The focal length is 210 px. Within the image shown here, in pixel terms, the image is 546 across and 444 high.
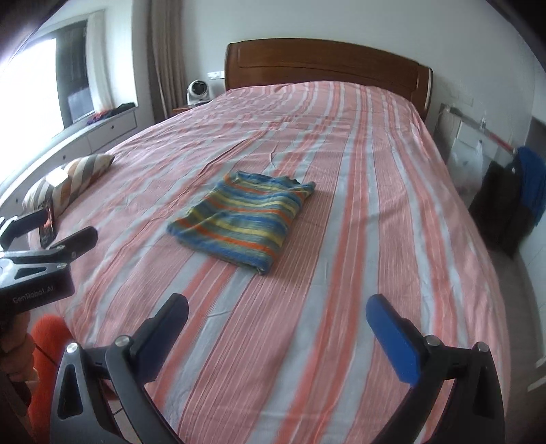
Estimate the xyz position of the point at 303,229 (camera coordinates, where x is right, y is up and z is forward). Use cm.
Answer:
(4.9, 1.0, 37.4)

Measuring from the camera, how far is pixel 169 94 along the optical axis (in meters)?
1.72

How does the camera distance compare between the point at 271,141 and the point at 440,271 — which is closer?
the point at 440,271

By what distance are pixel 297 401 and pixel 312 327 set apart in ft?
0.32

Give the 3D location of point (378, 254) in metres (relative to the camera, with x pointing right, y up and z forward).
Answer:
(0.179, -0.035, 0.336)

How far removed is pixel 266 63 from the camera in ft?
4.51

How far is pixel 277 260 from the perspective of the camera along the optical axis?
1.053 feet

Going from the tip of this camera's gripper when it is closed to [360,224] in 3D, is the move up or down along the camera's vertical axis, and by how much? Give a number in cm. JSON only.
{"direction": "up", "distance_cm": 5.6}

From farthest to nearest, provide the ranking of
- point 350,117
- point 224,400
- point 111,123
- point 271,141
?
point 111,123, point 350,117, point 271,141, point 224,400

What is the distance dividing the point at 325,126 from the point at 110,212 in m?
0.90

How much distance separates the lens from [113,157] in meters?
0.58

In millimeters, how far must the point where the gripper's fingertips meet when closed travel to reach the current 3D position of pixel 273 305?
148

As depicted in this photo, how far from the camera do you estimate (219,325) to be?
0.24 meters

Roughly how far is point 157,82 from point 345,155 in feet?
7.43

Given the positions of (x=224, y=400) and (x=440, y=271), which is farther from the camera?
(x=440, y=271)

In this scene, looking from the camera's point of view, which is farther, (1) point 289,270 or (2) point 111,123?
(2) point 111,123

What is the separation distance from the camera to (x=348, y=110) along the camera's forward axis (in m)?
1.11

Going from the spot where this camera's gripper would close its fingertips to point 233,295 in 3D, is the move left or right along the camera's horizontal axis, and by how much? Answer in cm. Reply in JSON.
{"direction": "left", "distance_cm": 6.0}

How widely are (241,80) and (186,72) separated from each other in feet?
2.81

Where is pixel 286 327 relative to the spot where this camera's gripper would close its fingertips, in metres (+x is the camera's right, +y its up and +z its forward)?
(0.013, -0.079, 0.116)

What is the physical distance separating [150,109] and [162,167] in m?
2.03

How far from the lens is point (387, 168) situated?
57.4 centimetres

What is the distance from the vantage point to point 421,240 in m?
0.36

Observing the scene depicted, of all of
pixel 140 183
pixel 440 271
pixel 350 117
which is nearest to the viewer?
pixel 440 271

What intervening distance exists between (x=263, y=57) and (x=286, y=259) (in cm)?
189.0

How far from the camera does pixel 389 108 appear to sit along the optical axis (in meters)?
1.08

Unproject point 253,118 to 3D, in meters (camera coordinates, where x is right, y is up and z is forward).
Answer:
(-0.110, 0.575, 0.924)
